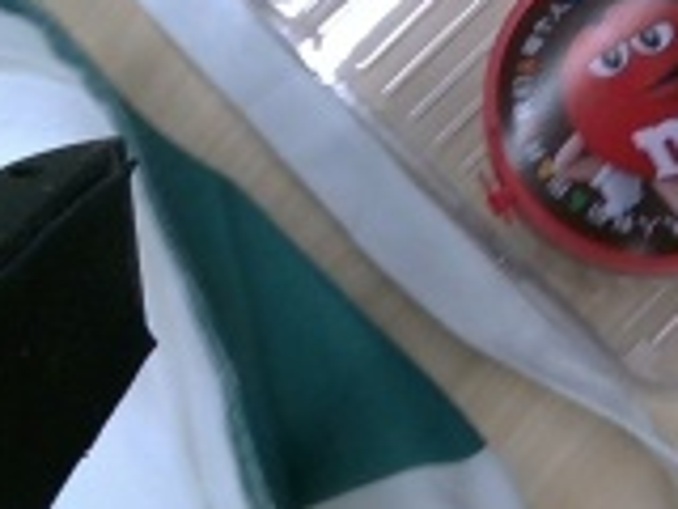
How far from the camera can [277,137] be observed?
26.1cm

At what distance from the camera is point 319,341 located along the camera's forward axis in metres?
0.22

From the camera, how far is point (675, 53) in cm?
16.3

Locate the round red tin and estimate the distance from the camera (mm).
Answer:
(654,129), 162 mm

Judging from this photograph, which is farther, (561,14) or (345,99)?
(345,99)

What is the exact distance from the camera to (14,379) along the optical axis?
0.08 m

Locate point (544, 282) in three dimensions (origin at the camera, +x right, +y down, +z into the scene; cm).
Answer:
(5.5, 0.7, 24.2)

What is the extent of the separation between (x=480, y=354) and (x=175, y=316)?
9.2cm

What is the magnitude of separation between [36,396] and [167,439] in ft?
0.38

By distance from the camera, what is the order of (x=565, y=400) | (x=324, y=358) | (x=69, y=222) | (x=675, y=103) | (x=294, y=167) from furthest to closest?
(x=294, y=167) → (x=565, y=400) → (x=324, y=358) → (x=675, y=103) → (x=69, y=222)

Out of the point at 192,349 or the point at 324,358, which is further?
the point at 324,358

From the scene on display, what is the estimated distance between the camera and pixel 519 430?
9.46 inches

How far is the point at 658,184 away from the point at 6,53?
14.4 centimetres

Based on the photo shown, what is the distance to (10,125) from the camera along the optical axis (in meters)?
0.22

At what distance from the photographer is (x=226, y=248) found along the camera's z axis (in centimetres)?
23.0

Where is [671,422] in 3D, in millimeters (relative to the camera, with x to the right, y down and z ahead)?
(86, 43, 232)

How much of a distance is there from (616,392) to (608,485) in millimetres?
24

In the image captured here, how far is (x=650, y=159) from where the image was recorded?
0.16m
